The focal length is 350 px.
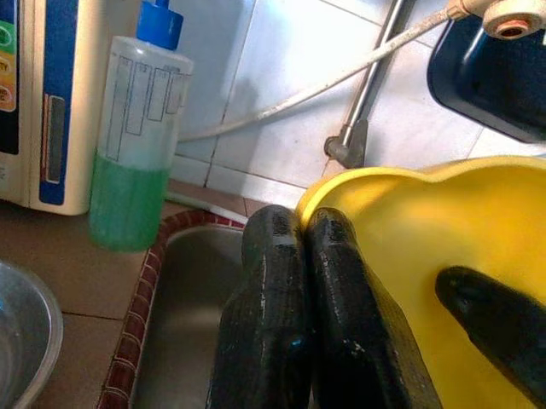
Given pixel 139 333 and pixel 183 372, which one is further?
pixel 183 372

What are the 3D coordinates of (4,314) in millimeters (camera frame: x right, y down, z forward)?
(-156, 62, 196)

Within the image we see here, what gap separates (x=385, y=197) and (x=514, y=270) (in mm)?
74

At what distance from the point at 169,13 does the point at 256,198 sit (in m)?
0.301

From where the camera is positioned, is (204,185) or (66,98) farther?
(204,185)

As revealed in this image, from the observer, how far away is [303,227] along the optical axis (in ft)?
0.314

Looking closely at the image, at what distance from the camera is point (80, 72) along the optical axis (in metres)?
0.244

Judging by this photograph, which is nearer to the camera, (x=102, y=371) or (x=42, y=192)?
(x=102, y=371)

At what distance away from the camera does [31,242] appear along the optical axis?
276 millimetres

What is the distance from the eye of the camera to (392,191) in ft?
0.420

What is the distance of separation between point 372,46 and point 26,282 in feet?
1.472

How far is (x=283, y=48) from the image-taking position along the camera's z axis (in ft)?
1.420

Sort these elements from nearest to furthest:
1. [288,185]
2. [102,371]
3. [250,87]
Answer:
[102,371] → [250,87] → [288,185]

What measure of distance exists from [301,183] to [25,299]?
379 millimetres

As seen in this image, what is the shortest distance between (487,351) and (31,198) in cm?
32.3

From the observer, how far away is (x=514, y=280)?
0.494 feet

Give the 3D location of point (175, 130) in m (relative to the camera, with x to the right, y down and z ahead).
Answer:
(-0.083, -0.062, 0.282)

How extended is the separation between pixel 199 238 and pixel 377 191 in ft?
1.032

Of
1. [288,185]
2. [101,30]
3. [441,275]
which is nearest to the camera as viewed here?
[441,275]

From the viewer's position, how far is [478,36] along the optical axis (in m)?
0.436

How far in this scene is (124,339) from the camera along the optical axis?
0.759 ft

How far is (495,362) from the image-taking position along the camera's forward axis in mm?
129

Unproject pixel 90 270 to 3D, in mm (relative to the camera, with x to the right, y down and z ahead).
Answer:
(-148, 51, 273)
